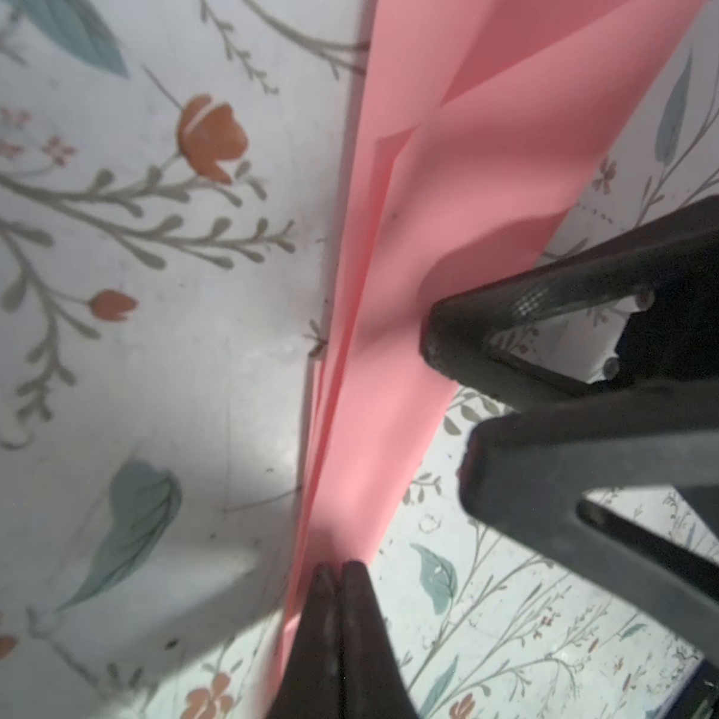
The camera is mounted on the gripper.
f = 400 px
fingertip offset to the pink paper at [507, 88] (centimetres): right: 3.8 / up: 9.8 / forward: 4.5
